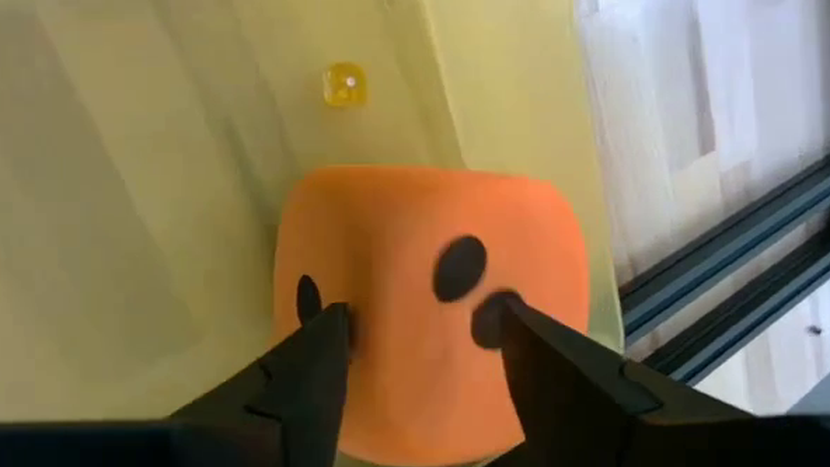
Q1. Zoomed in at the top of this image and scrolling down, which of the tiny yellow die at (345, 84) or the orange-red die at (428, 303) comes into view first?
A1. The tiny yellow die

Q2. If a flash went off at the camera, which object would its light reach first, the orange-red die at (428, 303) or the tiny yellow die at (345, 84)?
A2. The orange-red die

